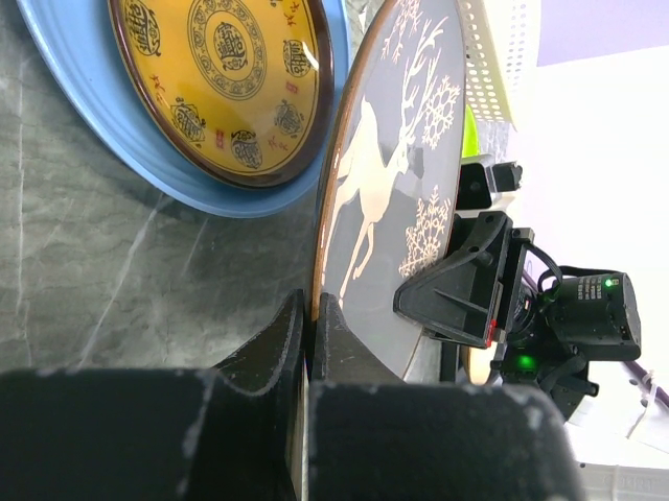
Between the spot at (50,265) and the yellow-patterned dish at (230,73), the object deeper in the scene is the yellow-patterned dish at (230,73).
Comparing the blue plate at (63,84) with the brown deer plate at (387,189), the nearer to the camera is the blue plate.
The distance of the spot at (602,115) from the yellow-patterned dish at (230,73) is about 83.2 cm.
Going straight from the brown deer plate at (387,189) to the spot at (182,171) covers 9.9 cm.
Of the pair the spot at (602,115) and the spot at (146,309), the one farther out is the spot at (602,115).
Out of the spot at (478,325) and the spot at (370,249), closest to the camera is the spot at (370,249).
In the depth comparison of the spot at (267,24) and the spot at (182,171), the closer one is the spot at (182,171).
